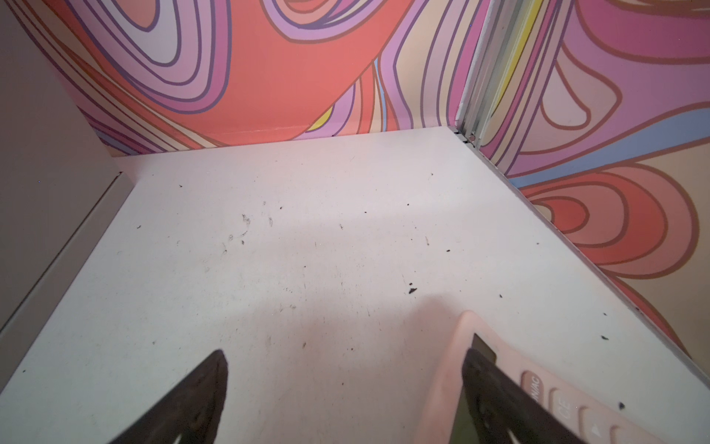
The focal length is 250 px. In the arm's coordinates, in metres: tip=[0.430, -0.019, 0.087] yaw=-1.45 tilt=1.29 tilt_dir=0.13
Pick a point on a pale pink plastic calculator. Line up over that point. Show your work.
Pale pink plastic calculator: at (600, 426)
Going straight down, the gripper lands at: (340, 416)
Gap right in the image ≈ 0.132 m
Gap up in the image ≈ -0.010 m
Image right, in the arm's axes = (cos(yaw), sin(yaw)) = (cos(-1.45), sin(-1.45)) = (0.121, -0.993)
Image up, in the arm's axes = (-sin(yaw), cos(yaw)) = (0.993, 0.121)
Move = gap right × image right + gap up × image up = 0.132 × (0.121, -0.993) + (-0.010) × (0.993, 0.121) = (0.006, -0.132) m
New position = tip + move = (0.430, -0.019) + (0.006, -0.132) = (0.436, -0.151) m
Distance to move = √(0.006² + (-0.132)²) = 0.132 m
Already lined up (within 0.02 m)? 0.132 ≥ 0.02, so no
